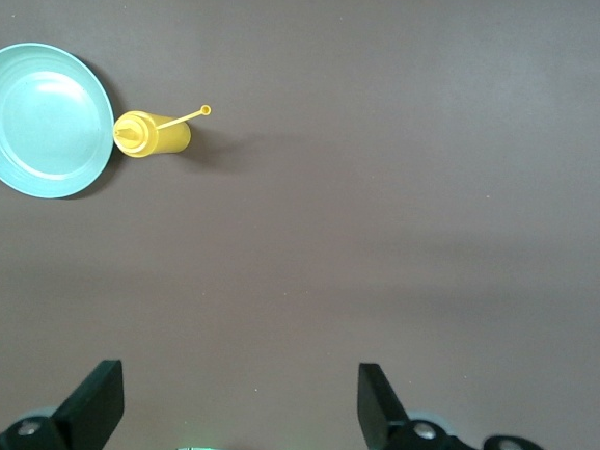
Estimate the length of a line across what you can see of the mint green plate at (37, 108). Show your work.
True size: about 19.9 cm
Edges: (39, 44), (39, 196)
Size in pixels = 196 - 44 = 152 px
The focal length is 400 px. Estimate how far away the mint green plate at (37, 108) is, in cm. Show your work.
Distance = focal length * true size / size in pixels = 400 * 19.9 / 152 = 52.4 cm
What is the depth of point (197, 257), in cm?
58.9
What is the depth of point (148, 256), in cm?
59.1
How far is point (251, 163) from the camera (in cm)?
55.3
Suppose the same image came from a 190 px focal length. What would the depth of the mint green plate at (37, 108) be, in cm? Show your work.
Distance = focal length * true size / size in pixels = 190 * 19.9 / 152 = 24.9 cm
